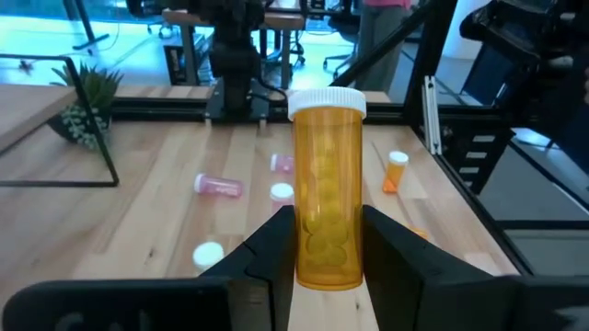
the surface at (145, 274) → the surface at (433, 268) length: 33.0 cm
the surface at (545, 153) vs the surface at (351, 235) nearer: The surface at (351, 235)
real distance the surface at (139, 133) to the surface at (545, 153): 282.0 cm
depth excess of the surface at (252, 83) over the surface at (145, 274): 32.8 cm
